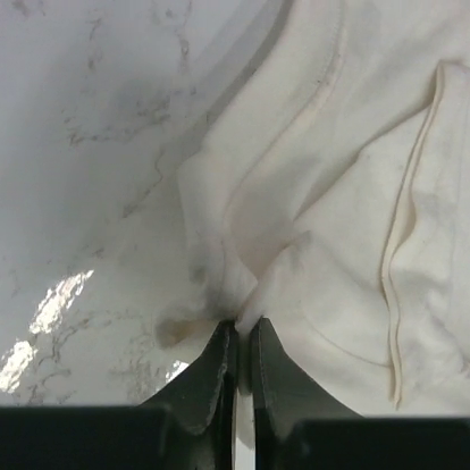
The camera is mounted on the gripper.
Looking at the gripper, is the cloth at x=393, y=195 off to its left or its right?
right
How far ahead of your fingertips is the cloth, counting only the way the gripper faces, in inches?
3.8
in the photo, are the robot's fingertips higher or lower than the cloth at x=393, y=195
lower
